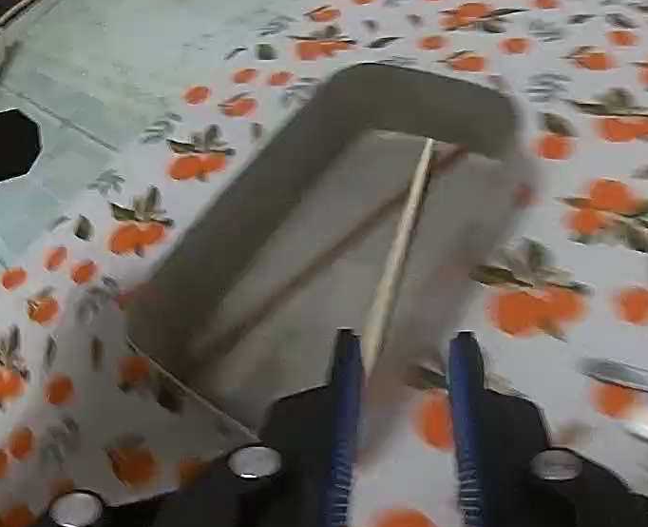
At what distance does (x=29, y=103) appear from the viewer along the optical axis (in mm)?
561

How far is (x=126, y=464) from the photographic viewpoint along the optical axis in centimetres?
28.2

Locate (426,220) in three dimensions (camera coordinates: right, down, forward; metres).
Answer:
(0.056, -0.023, 0.316)

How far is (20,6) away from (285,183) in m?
0.644

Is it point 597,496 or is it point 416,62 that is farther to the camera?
point 416,62

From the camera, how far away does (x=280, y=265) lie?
12.90 inches

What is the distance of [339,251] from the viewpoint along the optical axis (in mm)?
321

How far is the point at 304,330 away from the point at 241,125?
0.185 metres

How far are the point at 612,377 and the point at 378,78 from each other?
0.697 feet

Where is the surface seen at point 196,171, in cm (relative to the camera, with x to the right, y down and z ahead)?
(-9.0, -6.2, 39.8)

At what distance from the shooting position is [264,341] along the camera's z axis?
302mm

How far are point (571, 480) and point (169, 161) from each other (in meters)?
0.385

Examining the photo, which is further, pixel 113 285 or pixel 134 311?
pixel 113 285

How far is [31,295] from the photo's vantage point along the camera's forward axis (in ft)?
1.229

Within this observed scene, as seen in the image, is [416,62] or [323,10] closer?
[416,62]

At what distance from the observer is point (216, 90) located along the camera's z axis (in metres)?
0.453

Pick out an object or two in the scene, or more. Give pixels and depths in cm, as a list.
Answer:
- tray (228, 222): 30.9 cm

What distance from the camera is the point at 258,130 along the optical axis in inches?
16.00
